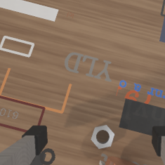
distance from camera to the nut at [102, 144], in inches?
about 5.6 in
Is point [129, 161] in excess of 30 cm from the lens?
no
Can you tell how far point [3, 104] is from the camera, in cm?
about 16.3 cm
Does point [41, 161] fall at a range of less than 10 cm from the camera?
no
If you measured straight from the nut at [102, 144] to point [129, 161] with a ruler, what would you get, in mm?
about 27 mm
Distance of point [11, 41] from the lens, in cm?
about 17.3 cm
